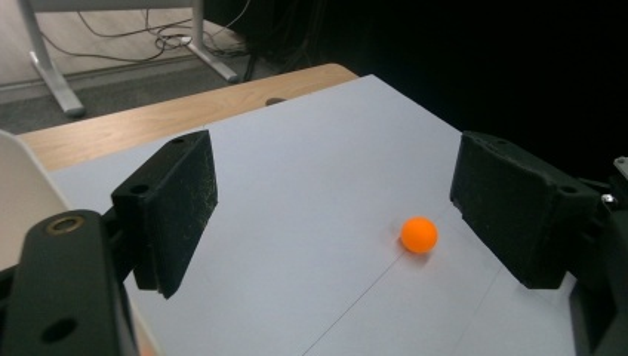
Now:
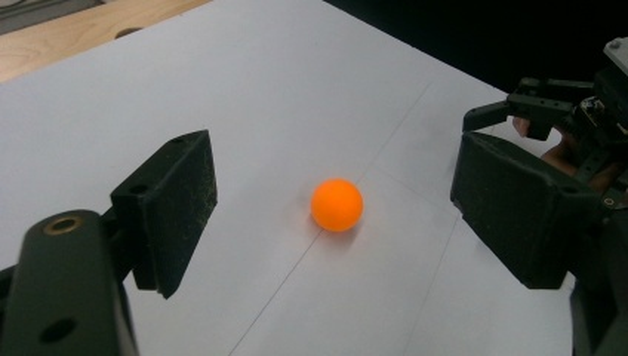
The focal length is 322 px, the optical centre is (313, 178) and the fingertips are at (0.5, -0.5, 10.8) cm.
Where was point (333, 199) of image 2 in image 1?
[417, 229]
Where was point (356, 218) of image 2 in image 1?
[432, 245]
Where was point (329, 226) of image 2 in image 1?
[412, 247]
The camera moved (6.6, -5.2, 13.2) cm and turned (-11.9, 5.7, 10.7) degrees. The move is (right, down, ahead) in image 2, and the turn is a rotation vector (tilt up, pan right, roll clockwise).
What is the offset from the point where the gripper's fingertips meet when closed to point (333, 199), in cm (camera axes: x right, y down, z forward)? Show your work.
In image 1: (417, 229)
Lens distortion: small
Without the rotation = (417, 229) rotated by (11.9, -5.7, -10.7) degrees = (383, 145)
Parallax in y = 145 - 199 = -54 px
Pixels from centre = 145 - 178 = -33 px
Depth = (focal length * move down - pixels from centre * move ahead) / parallax = (322 * (-5.2) - (-33) * 13.2) / (-54) = (-1674.4 - (-435.6)) / (-54) = -1238.8 / (-54) = 22.9 cm
Right of the camera = (x - centre x) * depth / focal length = (333 - 313) * 22.9 / 322 = 1.4 cm
Down from the camera = (y - centre y) * depth / focal length = (199 - 178) * 22.9 / 322 = 1.5 cm
Offset = (right, down, depth) - fingertips = (1.4, 1.5, 22.9) - (0.5, -0.5, 10.8) = (0.9, 2.0, 12.1) cm
Between the fingers? no
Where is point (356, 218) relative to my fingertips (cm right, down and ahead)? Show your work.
In image 1: (432, 245)
Lens distortion: small
Without the rotation = (432, 245) rotated by (11.9, -5.7, -10.7) degrees = (399, 157)
Parallax in y = 157 - 218 = -61 px
Pixels from centre = 157 - 178 = -21 px
Depth = (focal length * move down - pixels from centre * move ahead) / parallax = (322 * (-5.2) - (-21) * 13.2) / (-61) = (-1674.4 - (-277.2)) / (-61) = -1397.2 / (-61) = 22.9 cm
Right of the camera = (x - centre x) * depth / focal length = (356 - 313) * 22.9 / 322 = 3.1 cm
Down from the camera = (y - centre y) * depth / focal length = (218 - 178) * 22.9 / 322 = 2.8 cm
Offset = (right, down, depth) - fingertips = (3.1, 2.8, 22.9) - (0.5, -0.5, 10.8) = (2.6, 3.3, 12.1) cm
Between the fingers? no
